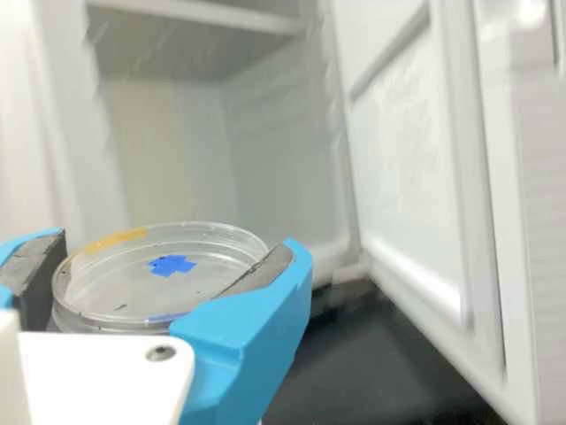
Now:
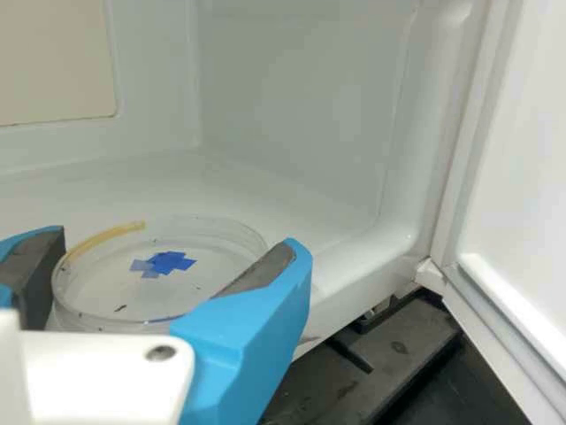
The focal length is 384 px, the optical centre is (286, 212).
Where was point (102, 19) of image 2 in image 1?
[186, 170]
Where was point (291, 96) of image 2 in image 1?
[283, 189]
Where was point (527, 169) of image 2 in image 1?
[365, 192]
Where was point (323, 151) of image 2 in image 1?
[301, 213]
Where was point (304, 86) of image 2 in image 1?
[288, 183]
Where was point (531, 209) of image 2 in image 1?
[369, 207]
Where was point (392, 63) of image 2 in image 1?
[319, 164]
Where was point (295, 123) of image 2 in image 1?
[287, 202]
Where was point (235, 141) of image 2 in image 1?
[259, 221]
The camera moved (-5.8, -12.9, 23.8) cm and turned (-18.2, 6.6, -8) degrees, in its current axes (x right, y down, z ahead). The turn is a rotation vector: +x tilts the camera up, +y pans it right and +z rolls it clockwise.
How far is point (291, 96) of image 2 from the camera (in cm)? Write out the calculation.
Same point in image 1: (283, 189)
Lens distortion: small
Without the rotation = (283, 189) rotated by (18.2, -6.6, 8) degrees = (249, 56)
Parallax in x = 249 - 291 = -42 px
Pixels from centre = 249 - 286 = -37 px
Depth = (focal length * move right - pixels from centre * move ahead) / parallax = (384 * (-5.8) - (-37) * 23.8) / (-42) = (-2227.2 - (-880.6)) / (-42) = -1346.6 / (-42) = 32.1 cm
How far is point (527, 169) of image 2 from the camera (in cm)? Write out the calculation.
Same point in image 1: (365, 192)
Lens distortion: small
Without the rotation = (365, 192) rotated by (18.2, -6.6, 8) degrees = (334, 74)
Parallax in x = 334 - 527 = -193 px
Pixels from centre = 334 - 286 = 48 px
Depth = (focal length * move right - pixels from centre * move ahead) / parallax = (384 * (-5.8) - 48 * 23.8) / (-193) = (-2227.2 - 1142.4) / (-193) = -3369.6 / (-193) = 17.5 cm
